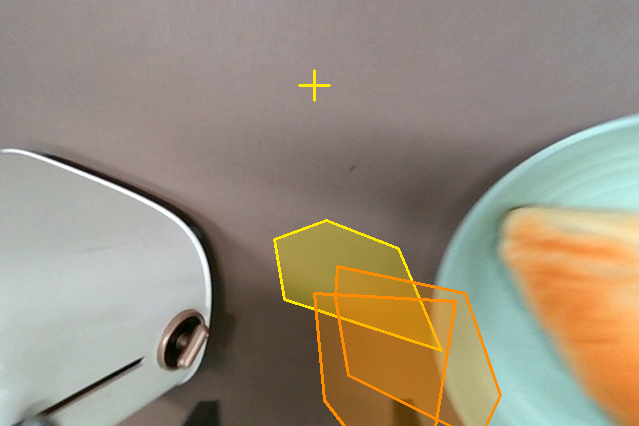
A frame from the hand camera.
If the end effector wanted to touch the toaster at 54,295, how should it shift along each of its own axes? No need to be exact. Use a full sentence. Along the gripper's own axes, the toaster at 54,295 is offset from the fingertips by 5 in to the left, 1 in up and 3 in forward.
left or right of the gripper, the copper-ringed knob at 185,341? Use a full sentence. Relative to my fingers, the copper-ringed knob at 185,341 is on my left.
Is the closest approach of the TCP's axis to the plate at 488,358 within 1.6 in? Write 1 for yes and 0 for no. 0
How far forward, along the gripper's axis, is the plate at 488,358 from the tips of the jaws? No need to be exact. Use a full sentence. The forward offset of the plate at 488,358 from the gripper's fingertips along the gripper's axis is 4 in.
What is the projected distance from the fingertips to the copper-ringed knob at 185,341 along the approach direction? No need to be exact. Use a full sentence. Projected onto the approach axis, the distance from the fingertips to the copper-ringed knob at 185,341 comes to 6 in.
